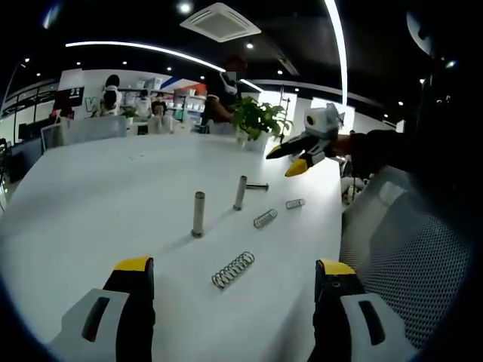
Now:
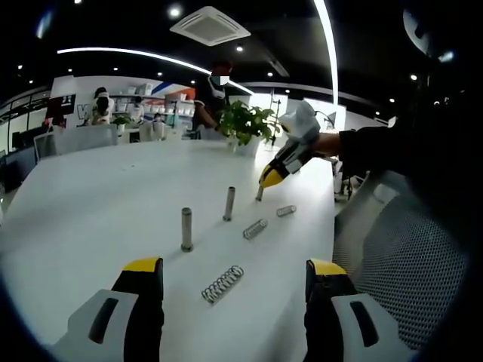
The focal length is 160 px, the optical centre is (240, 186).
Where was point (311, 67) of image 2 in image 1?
[320, 66]
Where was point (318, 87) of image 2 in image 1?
[328, 86]
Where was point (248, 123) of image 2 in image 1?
[258, 119]
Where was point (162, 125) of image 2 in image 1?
[171, 119]
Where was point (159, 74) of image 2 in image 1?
[169, 69]
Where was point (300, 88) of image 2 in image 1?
[310, 87]
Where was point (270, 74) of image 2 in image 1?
[280, 72]
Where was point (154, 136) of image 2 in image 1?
[162, 129]
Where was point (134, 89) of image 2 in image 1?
[143, 83]
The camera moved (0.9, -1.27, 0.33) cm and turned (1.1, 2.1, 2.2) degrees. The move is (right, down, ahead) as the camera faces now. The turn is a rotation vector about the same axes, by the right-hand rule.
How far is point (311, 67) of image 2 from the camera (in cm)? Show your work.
In image 1: (320, 66)
Lens distortion: too large to triangulate
Depth by eye ≈ 293.2 cm
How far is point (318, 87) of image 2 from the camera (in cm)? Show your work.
In image 1: (328, 86)
Lens distortion: too large to triangulate
Depth by eye ≈ 357.3 cm
